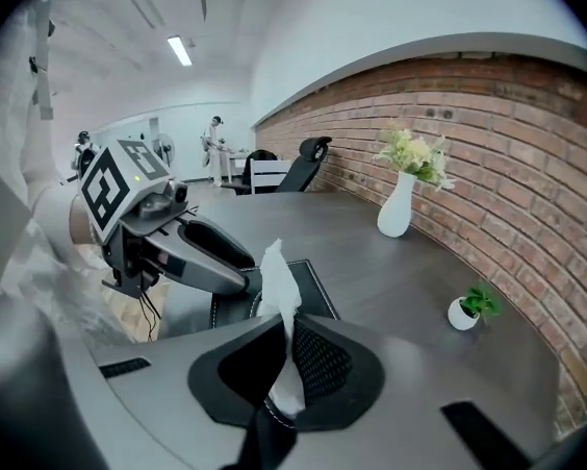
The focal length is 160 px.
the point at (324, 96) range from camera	932 mm.
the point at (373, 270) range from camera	337 mm.
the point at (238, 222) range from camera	506 mm.
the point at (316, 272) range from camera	327 mm.
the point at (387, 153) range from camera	425 mm.
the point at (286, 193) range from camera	799 mm.
